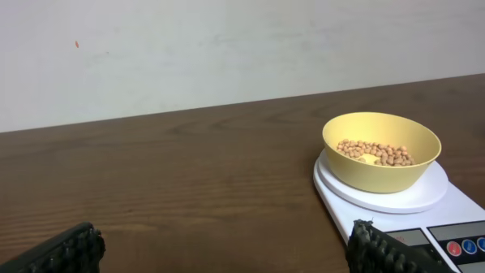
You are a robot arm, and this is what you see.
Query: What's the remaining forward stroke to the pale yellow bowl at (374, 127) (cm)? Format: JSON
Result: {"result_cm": 24.2}
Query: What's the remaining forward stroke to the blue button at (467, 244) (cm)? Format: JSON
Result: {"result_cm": 10.1}
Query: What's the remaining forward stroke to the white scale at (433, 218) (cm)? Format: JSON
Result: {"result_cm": 12.8}
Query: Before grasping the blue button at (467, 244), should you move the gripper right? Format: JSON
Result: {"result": true}
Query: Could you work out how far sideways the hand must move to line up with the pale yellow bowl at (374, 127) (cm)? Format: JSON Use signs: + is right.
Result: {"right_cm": 18.8}
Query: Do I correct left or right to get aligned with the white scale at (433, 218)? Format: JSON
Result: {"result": "right"}
